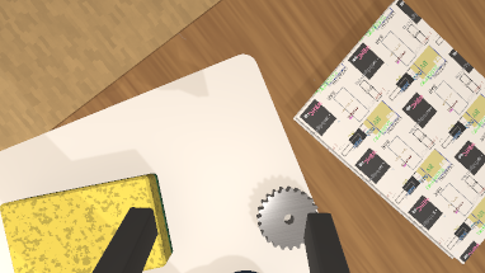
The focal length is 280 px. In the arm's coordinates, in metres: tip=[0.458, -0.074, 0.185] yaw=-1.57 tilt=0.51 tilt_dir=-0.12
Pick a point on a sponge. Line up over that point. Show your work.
Sponge: at (76, 231)
Spot straight below the gripper: (232, 189)
Offset right in the image ≈ -0.115 m
Offset up in the image ≈ -0.030 m
Image right, in the arm's axes = (cos(yaw), sin(yaw)) = (cos(-1.57), sin(-1.57)) = (0.001, -1.000)
Image up, in the arm's axes = (-sin(yaw), cos(yaw)) = (1.000, 0.001)
Move = offset right * image right + offset up * image up = -0.115 * (0.001, -1.000) + (-0.030) * (1.000, 0.001) = (-0.030, 0.115) m
Goal = tip + move = (0.458, -0.074) + (-0.030, 0.115) = (0.428, 0.041) m
Length of the move = sqrt((-0.030)^2 + 0.115^2) = 0.119 m
Lined up already (within 0.02 m)? 0.119 >= 0.02, so no
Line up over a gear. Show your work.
Gear: at (276, 213)
Spot straight below the gripper: (232, 189)
Offset right in the image ≈ 0.037 m
Offset up in the image ≈ -0.017 m
Image right, in the arm's axes = (cos(yaw), sin(yaw)) = (cos(-1.57), sin(-1.57)) = (0.001, -1.000)
Image up, in the arm's axes = (-sin(yaw), cos(yaw)) = (1.000, 0.001)
Move = offset right * image right + offset up * image up = 0.037 * (0.001, -1.000) + (-0.017) * (1.000, 0.001) = (-0.017, -0.037) m
Goal = tip + move = (0.458, -0.074) + (-0.017, -0.037) = (0.441, -0.111) m
Length of the move = sqrt((-0.017)^2 + (-0.037)^2) = 0.041 m
Lined up already (within 0.02 m)? 0.041 >= 0.02, so no
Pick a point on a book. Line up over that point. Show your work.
Book: at (427, 131)
Spot straight below the gripper: (232, 189)
Offset right in the image ≈ 0.164 m
Offset up in the image ≈ 0.056 m
Image right, in the arm's axes = (cos(yaw), sin(yaw)) = (cos(-1.57), sin(-1.57)) = (0.001, -1.000)
Image up, in the arm's axes = (-sin(yaw), cos(yaw)) = (1.000, 0.001)
Move = offset right * image right + offset up * image up = 0.164 * (0.001, -1.000) + 0.056 * (1.000, 0.001) = (0.056, -0.164) m
Goal = tip + move = (0.458, -0.074) + (0.056, -0.164) = (0.514, -0.238) m
Length of the move = sqrt(0.056^2 + (-0.164)^2) = 0.173 m
Lined up already (within 0.02 m)? 0.173 >= 0.02, so no
